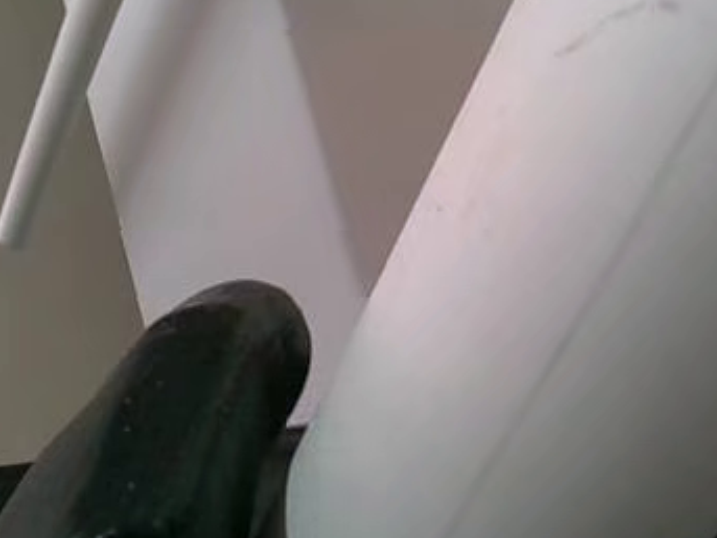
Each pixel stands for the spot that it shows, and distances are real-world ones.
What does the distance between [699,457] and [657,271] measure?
14mm

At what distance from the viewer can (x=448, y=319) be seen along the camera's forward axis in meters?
0.062

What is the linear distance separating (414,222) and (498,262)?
12mm

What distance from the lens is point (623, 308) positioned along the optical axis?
0.184ft

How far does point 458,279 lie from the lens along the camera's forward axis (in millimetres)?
62

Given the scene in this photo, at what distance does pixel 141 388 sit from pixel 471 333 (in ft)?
0.090

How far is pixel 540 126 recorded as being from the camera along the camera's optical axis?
0.195ft

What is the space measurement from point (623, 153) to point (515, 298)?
0.48 inches

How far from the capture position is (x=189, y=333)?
0.252ft

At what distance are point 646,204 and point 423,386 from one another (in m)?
0.021

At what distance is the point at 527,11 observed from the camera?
63mm

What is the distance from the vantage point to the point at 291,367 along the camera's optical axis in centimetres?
8.3

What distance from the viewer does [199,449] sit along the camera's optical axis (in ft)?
0.210

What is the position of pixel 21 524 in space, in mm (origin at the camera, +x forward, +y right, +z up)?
(59, -23, -18)

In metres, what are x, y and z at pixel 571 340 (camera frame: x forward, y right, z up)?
(0.057, 0.015, -0.005)

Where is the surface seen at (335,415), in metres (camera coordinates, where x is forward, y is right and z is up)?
(0.070, -0.002, -0.012)

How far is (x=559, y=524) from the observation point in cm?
6.0

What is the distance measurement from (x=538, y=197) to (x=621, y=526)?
0.079 feet
